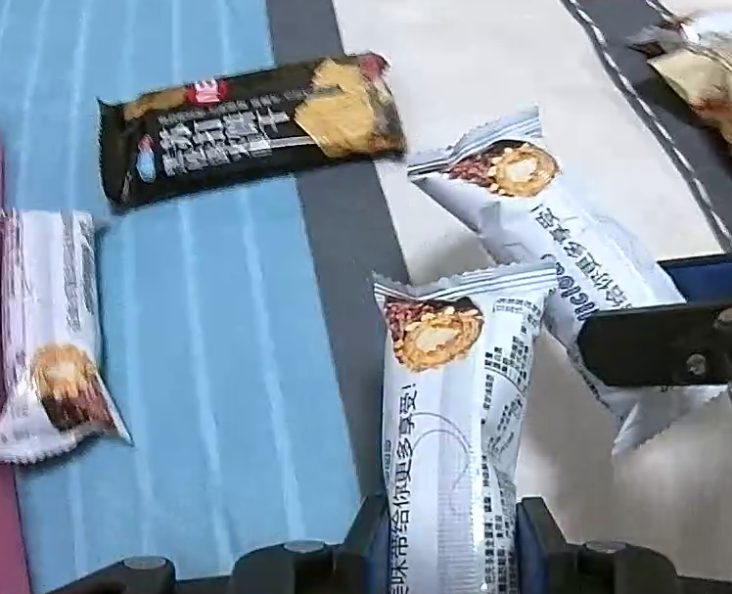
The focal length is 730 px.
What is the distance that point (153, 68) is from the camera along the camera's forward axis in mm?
315

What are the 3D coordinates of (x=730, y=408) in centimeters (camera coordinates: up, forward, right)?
(-3.9, 23.5, 12.9)

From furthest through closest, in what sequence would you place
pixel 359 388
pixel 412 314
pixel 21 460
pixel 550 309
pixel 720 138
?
pixel 720 138 > pixel 359 388 > pixel 21 460 > pixel 550 309 > pixel 412 314

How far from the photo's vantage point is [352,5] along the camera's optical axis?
343 millimetres

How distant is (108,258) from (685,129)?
254 millimetres

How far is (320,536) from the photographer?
21.0 centimetres

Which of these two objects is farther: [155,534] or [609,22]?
[609,22]

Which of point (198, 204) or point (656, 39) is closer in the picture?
point (198, 204)

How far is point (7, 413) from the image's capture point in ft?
0.691

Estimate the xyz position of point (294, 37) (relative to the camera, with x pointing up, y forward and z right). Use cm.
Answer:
(12.1, 32.8, -3.5)

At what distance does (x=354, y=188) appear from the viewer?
284mm

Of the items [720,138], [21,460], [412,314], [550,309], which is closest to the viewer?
[412,314]

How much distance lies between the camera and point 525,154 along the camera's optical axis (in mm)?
195

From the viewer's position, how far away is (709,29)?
305 mm

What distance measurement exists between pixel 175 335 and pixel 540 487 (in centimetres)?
13.2

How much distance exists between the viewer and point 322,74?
295mm

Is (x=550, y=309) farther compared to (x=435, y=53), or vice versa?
(x=435, y=53)

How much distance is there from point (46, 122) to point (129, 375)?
13.3 cm

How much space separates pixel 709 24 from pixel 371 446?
0.254 metres

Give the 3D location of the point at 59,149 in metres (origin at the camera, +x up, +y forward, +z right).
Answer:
(0.064, 0.290, -0.131)

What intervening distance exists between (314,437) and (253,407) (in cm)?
2.3

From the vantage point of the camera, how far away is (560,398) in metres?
0.235
